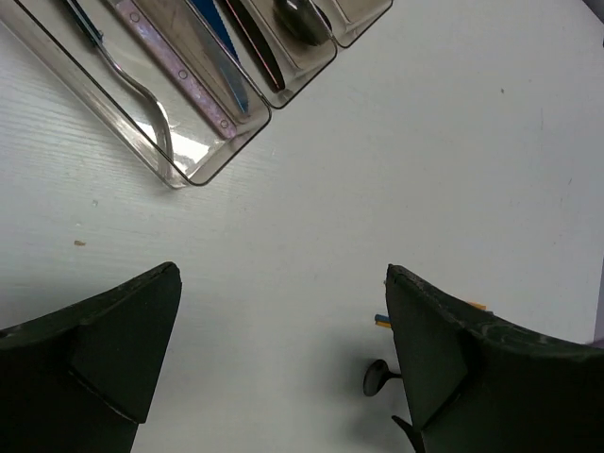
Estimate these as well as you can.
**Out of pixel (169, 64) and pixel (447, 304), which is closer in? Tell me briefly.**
Pixel (447, 304).

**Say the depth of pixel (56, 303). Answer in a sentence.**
Pixel (56, 303) sits about 248 millimetres away.

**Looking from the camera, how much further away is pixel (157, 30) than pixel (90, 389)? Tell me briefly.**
177 millimetres behind.

